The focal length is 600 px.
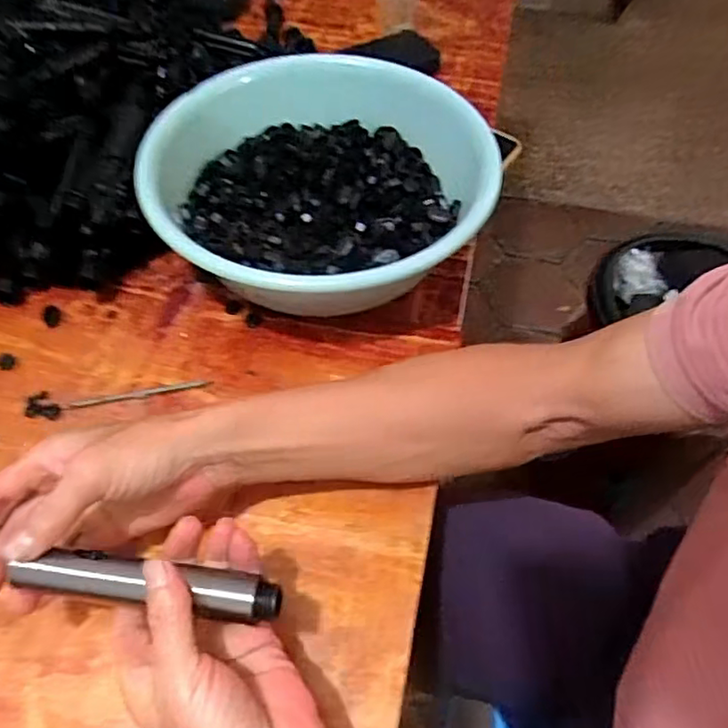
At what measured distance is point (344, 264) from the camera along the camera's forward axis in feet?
1.663

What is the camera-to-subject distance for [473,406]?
0.407 metres

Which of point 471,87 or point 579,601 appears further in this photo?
point 471,87

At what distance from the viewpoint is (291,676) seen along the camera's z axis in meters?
0.318

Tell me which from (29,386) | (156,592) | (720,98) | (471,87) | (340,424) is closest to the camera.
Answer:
(156,592)

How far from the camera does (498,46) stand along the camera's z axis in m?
0.776

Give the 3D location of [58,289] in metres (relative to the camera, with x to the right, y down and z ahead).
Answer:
(-0.276, -0.067, 0.537)

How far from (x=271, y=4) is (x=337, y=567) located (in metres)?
0.738

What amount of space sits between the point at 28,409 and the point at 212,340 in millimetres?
154

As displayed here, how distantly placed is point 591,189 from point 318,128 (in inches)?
46.85

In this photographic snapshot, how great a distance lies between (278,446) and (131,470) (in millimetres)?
88

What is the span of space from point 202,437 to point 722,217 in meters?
1.649

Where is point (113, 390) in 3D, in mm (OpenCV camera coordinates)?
(-205, 22, 486)

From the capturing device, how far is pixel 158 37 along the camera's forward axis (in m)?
0.615

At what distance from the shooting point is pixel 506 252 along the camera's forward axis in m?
1.452

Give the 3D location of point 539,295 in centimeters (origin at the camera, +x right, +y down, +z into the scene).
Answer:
(40.5, -15.8, 139.1)

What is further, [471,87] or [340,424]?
[471,87]

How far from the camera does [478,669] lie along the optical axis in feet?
1.667

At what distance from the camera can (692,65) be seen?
72.67 inches

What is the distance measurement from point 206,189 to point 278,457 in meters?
0.299

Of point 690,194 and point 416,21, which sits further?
point 690,194

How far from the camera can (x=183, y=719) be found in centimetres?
27.3

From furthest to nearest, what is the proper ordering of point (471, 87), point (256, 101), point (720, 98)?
point (720, 98)
point (471, 87)
point (256, 101)
